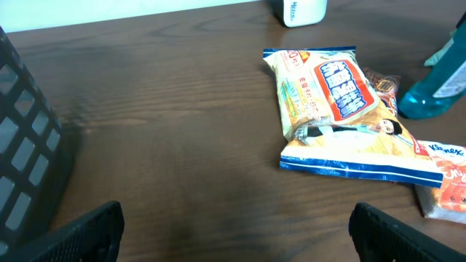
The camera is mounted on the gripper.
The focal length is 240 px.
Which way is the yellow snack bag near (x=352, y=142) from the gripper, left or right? Right for the yellow snack bag near (x=352, y=142).
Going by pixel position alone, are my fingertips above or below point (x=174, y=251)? The fingertips appear above point (x=174, y=251) in the picture.
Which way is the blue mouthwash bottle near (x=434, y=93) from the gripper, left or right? Right for the blue mouthwash bottle near (x=434, y=93).
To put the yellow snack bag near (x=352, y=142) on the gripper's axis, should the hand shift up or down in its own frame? You'd move down.
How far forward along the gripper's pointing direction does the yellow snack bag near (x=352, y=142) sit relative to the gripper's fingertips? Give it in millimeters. Around 111 mm forward.
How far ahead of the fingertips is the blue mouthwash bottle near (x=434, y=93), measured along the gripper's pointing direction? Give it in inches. About 7.3 in.
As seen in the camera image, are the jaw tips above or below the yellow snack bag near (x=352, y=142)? In the camera image, the jaw tips are below the yellow snack bag near (x=352, y=142).
